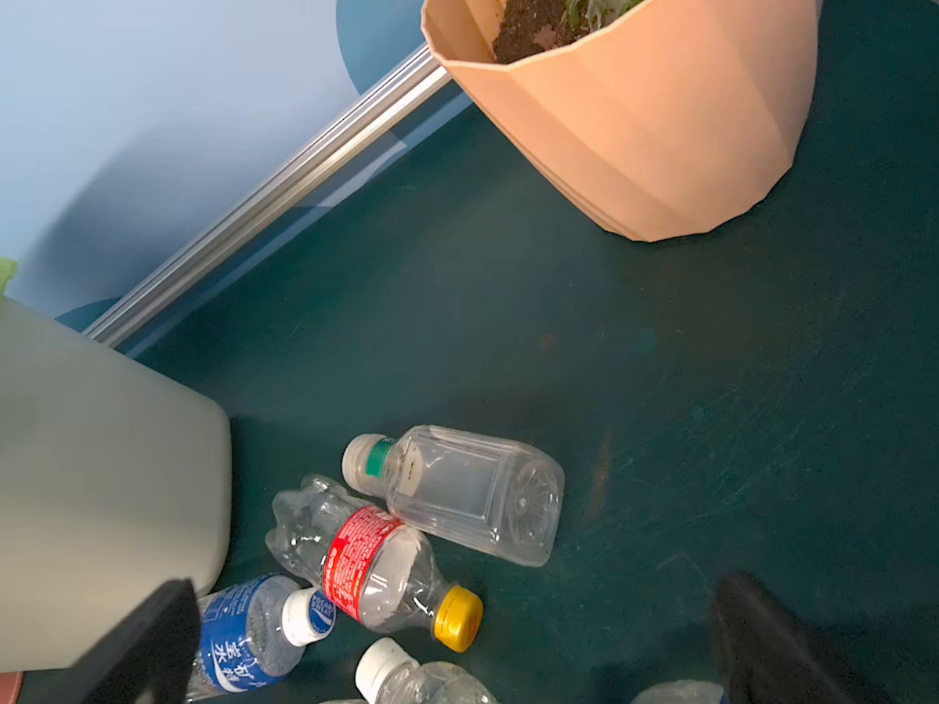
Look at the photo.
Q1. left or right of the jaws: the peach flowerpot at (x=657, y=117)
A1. Right, judging by the image.

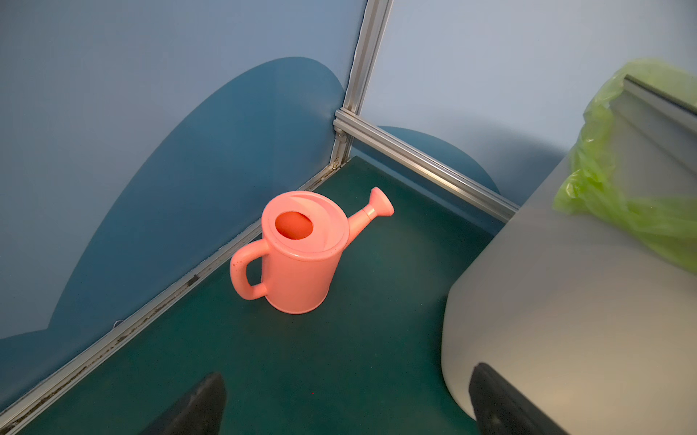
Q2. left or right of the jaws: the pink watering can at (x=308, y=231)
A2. Left, judging by the image.

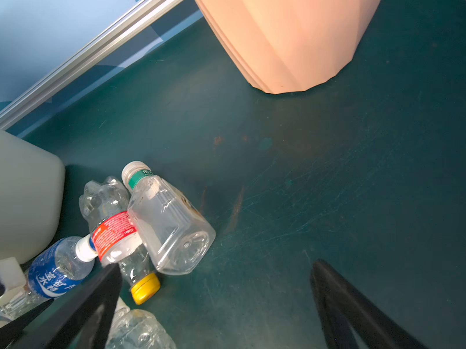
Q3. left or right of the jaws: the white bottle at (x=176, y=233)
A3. Left, judging by the image.

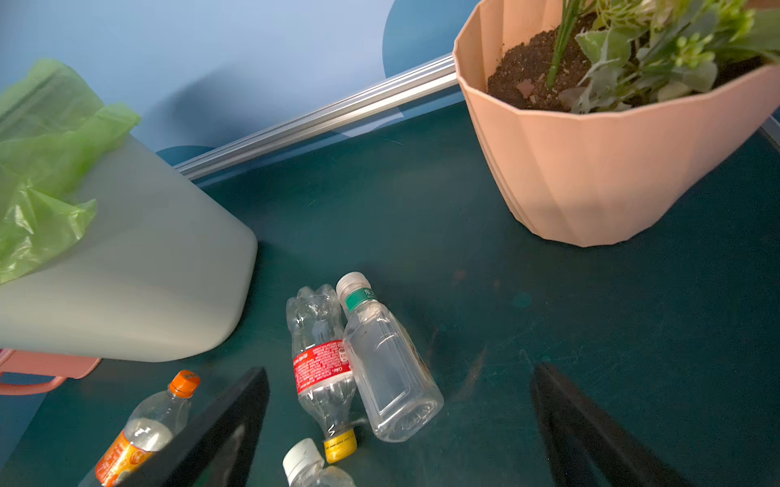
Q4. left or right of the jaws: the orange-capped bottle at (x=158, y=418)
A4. Left, judging by the image.

